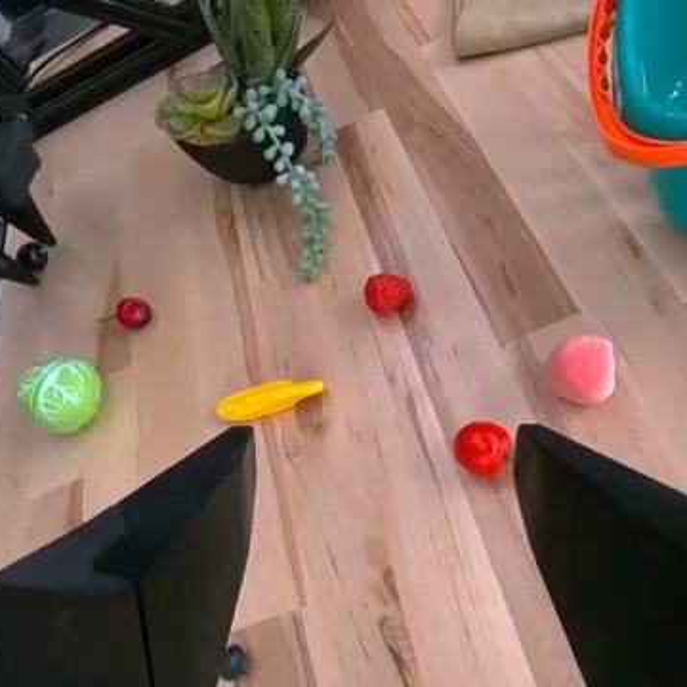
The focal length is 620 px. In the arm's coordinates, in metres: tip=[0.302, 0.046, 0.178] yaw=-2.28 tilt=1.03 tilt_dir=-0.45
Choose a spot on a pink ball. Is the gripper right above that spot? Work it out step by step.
Pink ball: at (579, 371)
Where the gripper would land: (542, 636)
Offset right in the image: about 0.039 m
Offset up in the image: about 0.101 m
Image right, in the arm's axes = (cos(yaw), sin(yaw)) = (cos(-2.28), sin(-2.28)) = (-0.651, -0.759)
Image up, in the arm's axes = (-sin(yaw), cos(yaw)) = (0.759, -0.651)
Move = offset right * image right + offset up * image up = 0.039 * (-0.651, -0.759) + 0.101 * (0.759, -0.651) = (0.051, -0.095) m
Target = tip + move = (0.302, 0.046) + (0.051, -0.095) = (0.353, -0.049) m
Length of the move = sqrt(0.051^2 + (-0.095)^2) = 0.108 m
Lined up (within 0.02 m)? 0.108 >= 0.02, so no
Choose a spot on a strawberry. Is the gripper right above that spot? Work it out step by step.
Strawberry: at (388, 287)
Where the gripper would land: (542, 636)
Offset right in the image: about -0.047 m
Offset up in the image: about 0.179 m
Image right, in the arm's axes = (cos(yaw), sin(yaw)) = (cos(-2.28), sin(-2.28)) = (-0.651, -0.759)
Image up, in the arm's axes = (-sin(yaw), cos(yaw)) = (0.759, -0.651)
Move = offset right * image right + offset up * image up = -0.047 * (-0.651, -0.759) + 0.179 * (0.759, -0.651) = (0.166, -0.081) m
Target = tip + move = (0.302, 0.046) + (0.166, -0.081) = (0.468, -0.035) m
Length of the move = sqrt(0.166^2 + (-0.081)^2) = 0.185 m
Lined up (within 0.02 m)? 0.185 >= 0.02, so no
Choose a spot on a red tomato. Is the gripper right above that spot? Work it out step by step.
Red tomato: at (481, 441)
Where the gripper would land: (542, 636)
Offset right in the image: about -0.009 m
Offset up in the image: about 0.079 m
Image right, in the arm's axes = (cos(yaw), sin(yaw)) = (cos(-2.28), sin(-2.28)) = (-0.651, -0.759)
Image up, in the arm's axes = (-sin(yaw), cos(yaw)) = (0.759, -0.651)
Move = offset right * image right + offset up * image up = -0.009 * (-0.651, -0.759) + 0.079 * (0.759, -0.651) = (0.066, -0.045) m
Target = tip + move = (0.302, 0.046) + (0.066, -0.045) = (0.368, 0.001) m
Length of the move = sqrt(0.066^2 + (-0.045)^2) = 0.080 m
Lined up (within 0.02 m)? 0.080 >= 0.02, so no
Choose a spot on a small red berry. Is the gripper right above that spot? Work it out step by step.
Small red berry: at (134, 313)
Where the gripper would land: (542, 636)
Offset right in the image: about -0.227 m
Offset up in the image: about 0.214 m
Image right, in the arm's axes = (cos(yaw), sin(yaw)) = (cos(-2.28), sin(-2.28)) = (-0.651, -0.759)
Image up, in the arm's axes = (-sin(yaw), cos(yaw)) = (0.759, -0.651)
Move = offset right * image right + offset up * image up = -0.227 * (-0.651, -0.759) + 0.214 * (0.759, -0.651) = (0.310, 0.033) m
Target = tip + move = (0.302, 0.046) + (0.310, 0.033) = (0.612, 0.079) m
Length of the move = sqrt(0.310^2 + 0.033^2) = 0.312 m
Lined up (within 0.02 m)? 0.312 >= 0.02, so no
